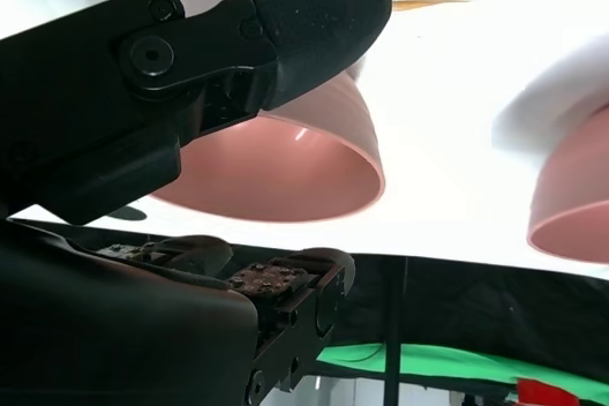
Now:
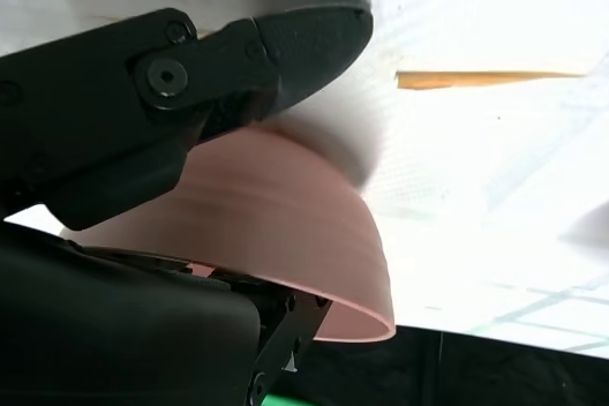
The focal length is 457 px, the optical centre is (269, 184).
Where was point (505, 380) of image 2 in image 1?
[462, 307]
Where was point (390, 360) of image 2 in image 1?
[360, 298]
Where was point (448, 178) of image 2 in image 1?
[388, 94]
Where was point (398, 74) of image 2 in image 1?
hidden
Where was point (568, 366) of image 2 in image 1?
[515, 291]
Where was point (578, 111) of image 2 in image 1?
[474, 29]
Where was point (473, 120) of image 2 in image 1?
[400, 40]
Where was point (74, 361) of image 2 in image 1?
on the gripper
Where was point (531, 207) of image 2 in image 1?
[455, 118]
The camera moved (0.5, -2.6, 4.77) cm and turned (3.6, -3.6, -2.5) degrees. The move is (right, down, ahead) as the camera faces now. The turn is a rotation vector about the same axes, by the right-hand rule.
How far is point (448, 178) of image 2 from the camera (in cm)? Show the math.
Same point in image 1: (388, 94)
Lens distortion: small
Without the rotation = (388, 94) rotated by (-3.6, 3.6, 2.5) degrees = (421, 128)
Parallax in y = 128 − 178 = -50 px
Pixels from centre = 128 − 184 = -56 px
Depth = (focal length × move down − pixels from centre × move ahead) / parallax = (457 × (-2.6) − (-56) × 4.77) / (-50) = (-1188.2 − (-267.12)) / (-50) = -921.08 / (-50) = 18.4 cm
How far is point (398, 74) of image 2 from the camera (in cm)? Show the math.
Same point in image 1: hidden, so can't triangulate
Depth by eye ≈ 13.3 cm
